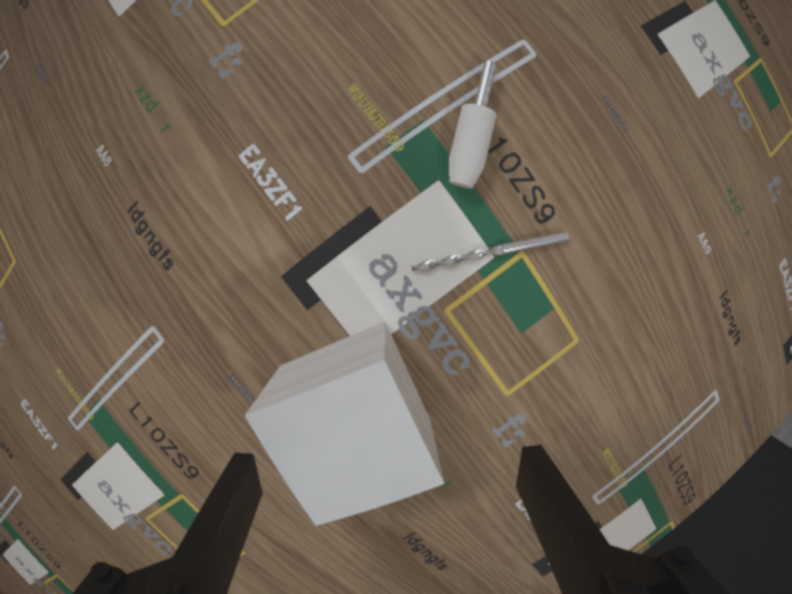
- Check the distance from my fingertips to the plug at pixel 473,134. I need it in millimeters. Digits only.
= 102
- Give the lateral move that would center the gripper on the cube at pixel 348,427. I need it in millimeters. Digits only. Count left as positive.
= +10
- I need the offset from my fingertips to the drill bit at pixel 495,250 along my own left/right, up/down and forward/back axes. I need it in millimeters. Digits only. Positive means left and down and forward.
= [-35, -60, +32]
